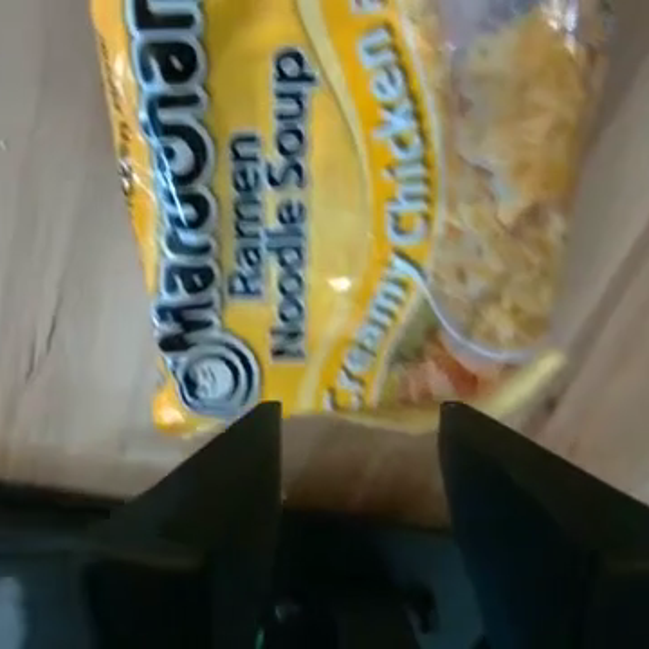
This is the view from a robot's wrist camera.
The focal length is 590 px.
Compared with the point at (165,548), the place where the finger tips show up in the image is higher.
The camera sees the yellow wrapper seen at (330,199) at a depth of 125 millimeters.
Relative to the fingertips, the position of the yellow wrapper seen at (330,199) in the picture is higher.
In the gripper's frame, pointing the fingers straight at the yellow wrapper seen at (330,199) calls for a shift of 7 millimeters to the left and 39 millimeters up.
